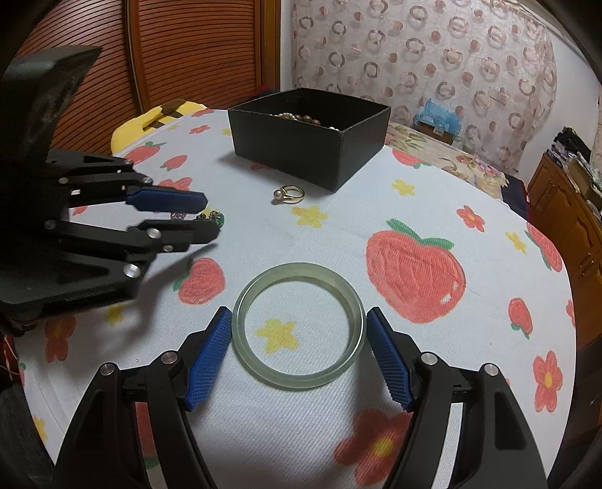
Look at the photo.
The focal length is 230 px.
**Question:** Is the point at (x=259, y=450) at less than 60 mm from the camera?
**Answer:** nope

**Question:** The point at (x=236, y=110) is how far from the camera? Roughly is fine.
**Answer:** 189 mm from the camera.

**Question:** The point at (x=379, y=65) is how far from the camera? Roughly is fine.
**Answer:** It's roughly 1343 mm from the lens.

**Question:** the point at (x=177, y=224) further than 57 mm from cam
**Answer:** yep

